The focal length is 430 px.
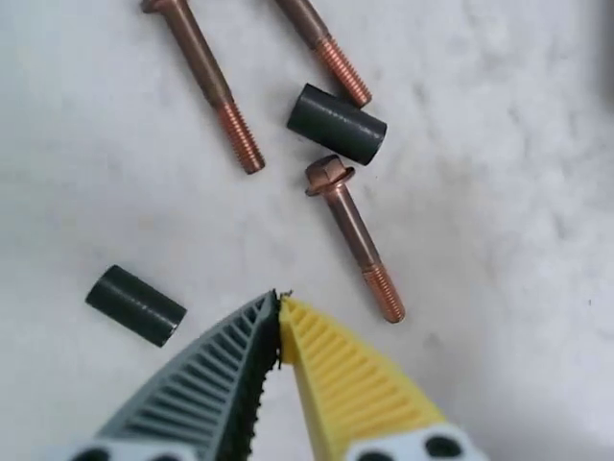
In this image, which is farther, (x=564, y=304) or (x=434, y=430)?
(x=564, y=304)

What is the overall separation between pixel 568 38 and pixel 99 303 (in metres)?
0.20

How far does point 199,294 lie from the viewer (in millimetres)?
179

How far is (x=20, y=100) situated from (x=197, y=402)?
0.14 m

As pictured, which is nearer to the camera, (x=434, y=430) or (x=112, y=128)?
(x=434, y=430)

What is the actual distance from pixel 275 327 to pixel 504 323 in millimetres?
114

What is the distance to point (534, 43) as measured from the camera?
0.533 ft

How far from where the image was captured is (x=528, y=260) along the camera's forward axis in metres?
0.18

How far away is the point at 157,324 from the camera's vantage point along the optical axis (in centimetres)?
16.5

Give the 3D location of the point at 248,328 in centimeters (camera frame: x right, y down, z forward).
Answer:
(-1.5, 2.5, 11.1)

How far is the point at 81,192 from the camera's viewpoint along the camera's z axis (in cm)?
16.9

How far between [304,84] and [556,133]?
10.0 centimetres

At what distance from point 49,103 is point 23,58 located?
18 millimetres

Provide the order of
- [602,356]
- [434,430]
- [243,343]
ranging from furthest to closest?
[602,356] > [243,343] > [434,430]

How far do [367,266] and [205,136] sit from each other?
0.08 m

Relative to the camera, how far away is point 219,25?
159mm

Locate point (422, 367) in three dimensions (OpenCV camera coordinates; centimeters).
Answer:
(5.0, 5.9, 18.9)

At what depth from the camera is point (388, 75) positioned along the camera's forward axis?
6.44 inches

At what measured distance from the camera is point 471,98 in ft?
0.55

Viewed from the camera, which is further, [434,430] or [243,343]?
[243,343]

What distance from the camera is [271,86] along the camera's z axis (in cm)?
16.4

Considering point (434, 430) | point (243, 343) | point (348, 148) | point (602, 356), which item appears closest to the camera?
point (434, 430)

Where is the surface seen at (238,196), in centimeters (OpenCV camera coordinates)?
(-2.8, -1.4, 17.1)
